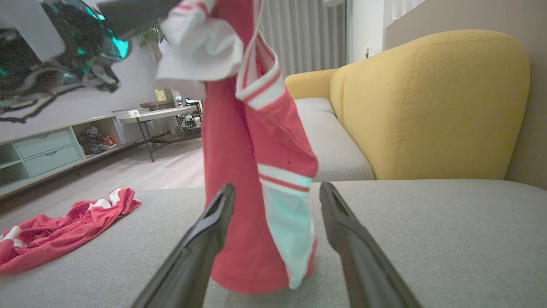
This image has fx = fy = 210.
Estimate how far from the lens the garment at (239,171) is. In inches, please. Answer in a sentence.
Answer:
The depth of the garment at (239,171) is 7.1 inches.
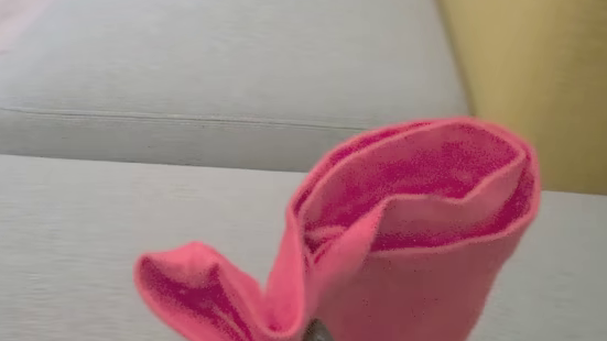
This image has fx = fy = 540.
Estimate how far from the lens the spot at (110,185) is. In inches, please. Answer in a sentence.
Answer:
The depth of the spot at (110,185) is 15.5 inches.
